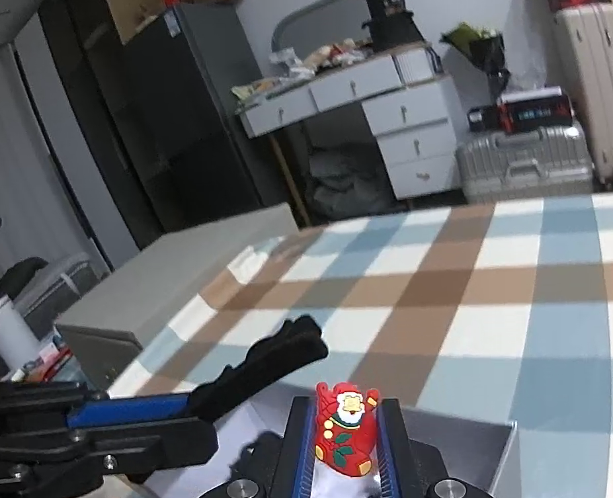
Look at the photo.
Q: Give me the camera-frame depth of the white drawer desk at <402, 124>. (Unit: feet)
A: About 5.2 ft.
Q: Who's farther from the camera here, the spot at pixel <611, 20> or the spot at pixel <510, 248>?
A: The spot at pixel <611, 20>.
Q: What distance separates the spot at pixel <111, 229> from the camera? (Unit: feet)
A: About 9.5 ft.
